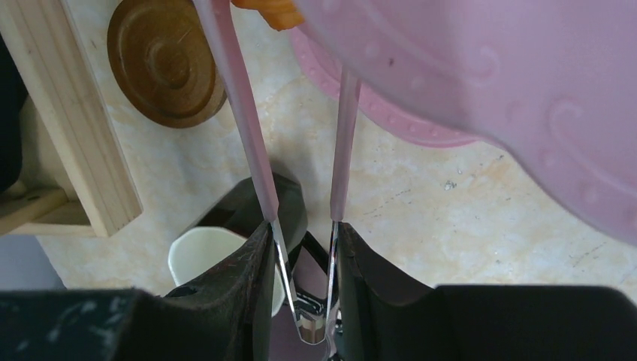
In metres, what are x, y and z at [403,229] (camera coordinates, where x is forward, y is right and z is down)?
(0.299, 0.078, 0.043)

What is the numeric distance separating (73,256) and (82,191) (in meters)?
0.194

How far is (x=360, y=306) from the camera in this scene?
0.213ft

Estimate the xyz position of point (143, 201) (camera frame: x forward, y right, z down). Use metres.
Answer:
(0.356, -0.194, 0.021)

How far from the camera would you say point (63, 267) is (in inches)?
17.53

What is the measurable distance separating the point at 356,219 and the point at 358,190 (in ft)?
0.103

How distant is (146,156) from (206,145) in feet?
0.241

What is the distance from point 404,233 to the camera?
0.301 metres

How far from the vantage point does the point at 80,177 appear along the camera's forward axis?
0.292 metres

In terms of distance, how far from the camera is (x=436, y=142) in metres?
0.240

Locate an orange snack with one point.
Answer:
(267,9)

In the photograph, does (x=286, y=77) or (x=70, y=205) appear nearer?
(x=286, y=77)

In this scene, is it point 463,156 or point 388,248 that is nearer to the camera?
point 463,156

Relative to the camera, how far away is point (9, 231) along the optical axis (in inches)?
12.89

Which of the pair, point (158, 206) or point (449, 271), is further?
point (158, 206)

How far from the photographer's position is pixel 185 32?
25.5 cm

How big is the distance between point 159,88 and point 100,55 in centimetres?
6.7

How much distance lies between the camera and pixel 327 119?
0.270 m
